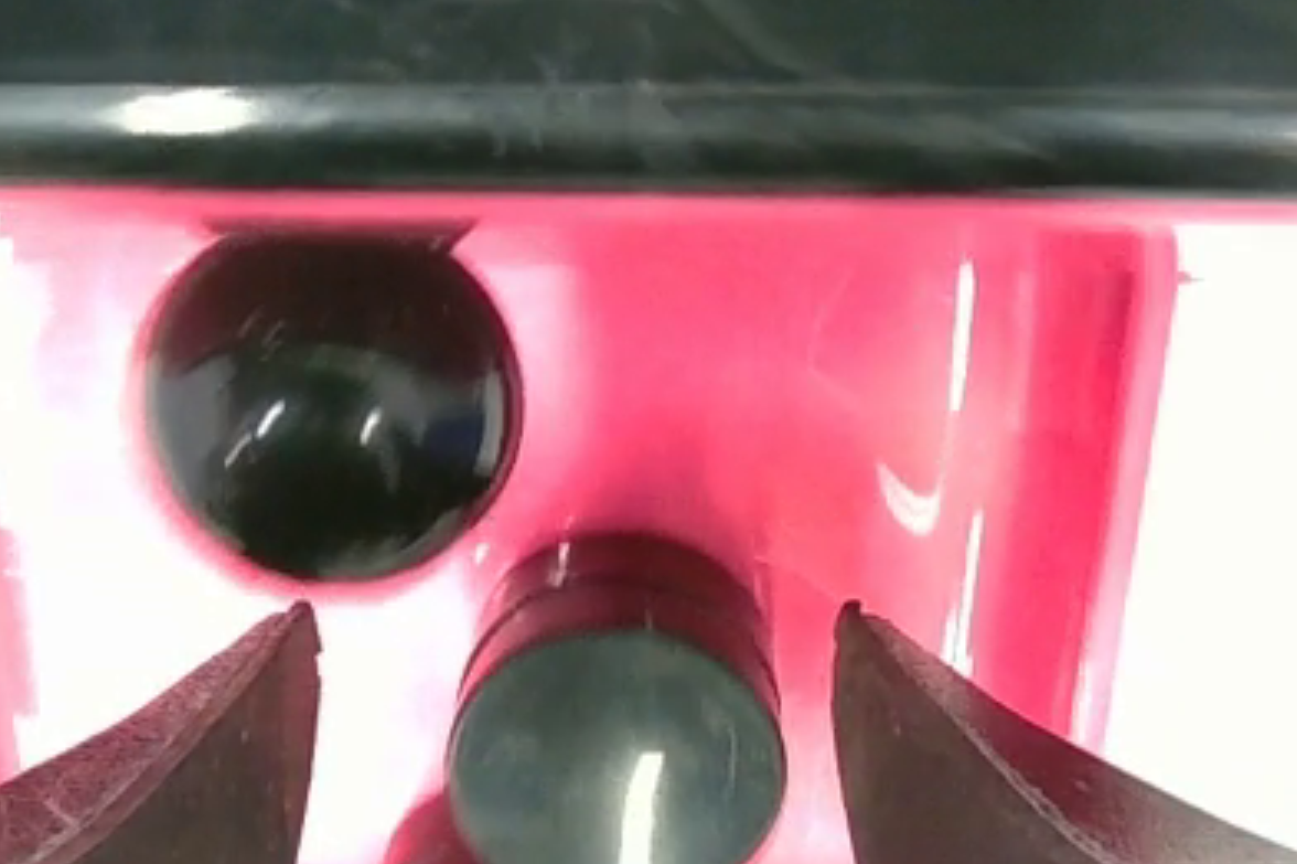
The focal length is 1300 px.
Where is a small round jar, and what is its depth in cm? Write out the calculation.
Position in the image: (613, 746)
Edge pixels: (454, 729), (779, 729)
Size in the image = 779 - 454 = 325 px
Actual size: about 4.2 cm
Distance = focal length * actual size / size in the image = 1300 * 4.2 / 325 = 16.8 cm
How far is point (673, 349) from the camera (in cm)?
18.0
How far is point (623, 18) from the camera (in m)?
0.069
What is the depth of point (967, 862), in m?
0.097
